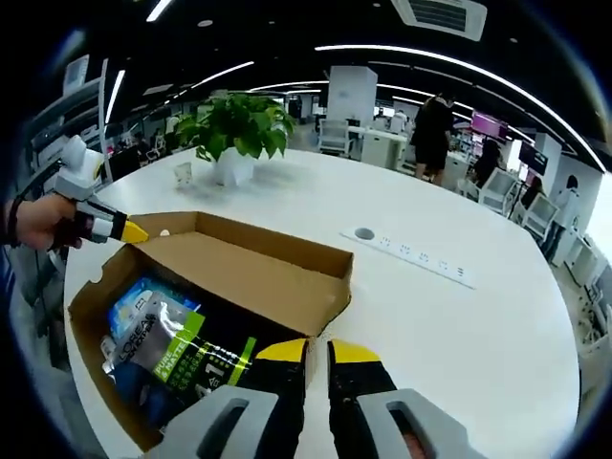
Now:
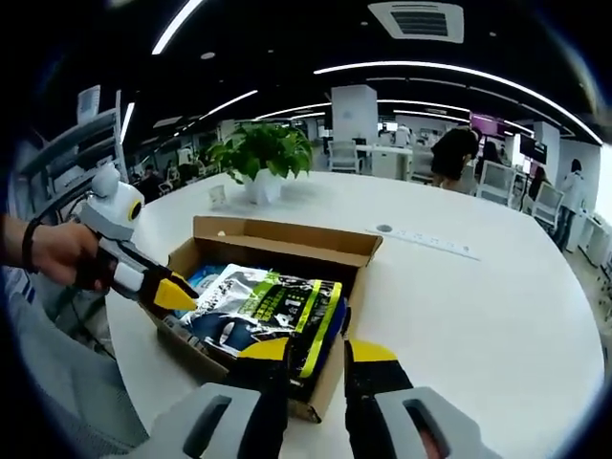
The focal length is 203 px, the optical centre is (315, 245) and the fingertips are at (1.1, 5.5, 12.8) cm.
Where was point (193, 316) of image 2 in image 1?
[117, 360]
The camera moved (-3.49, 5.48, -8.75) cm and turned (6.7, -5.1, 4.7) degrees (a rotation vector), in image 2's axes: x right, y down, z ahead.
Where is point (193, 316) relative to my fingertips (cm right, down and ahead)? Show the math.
Same point in image 1: (117, 360)
Lens distortion: too large to triangulate
Depth by eye: about 18.6 cm
Right of the camera: about -13.5 cm
Down from the camera: about 7.8 cm
Offset = (right, down, depth) - fingertips = (-13.5, 7.8, 18.6) - (1.1, 5.5, 12.8) = (-14.6, 2.3, 5.8) cm
Is that point where the fingertips would close? no
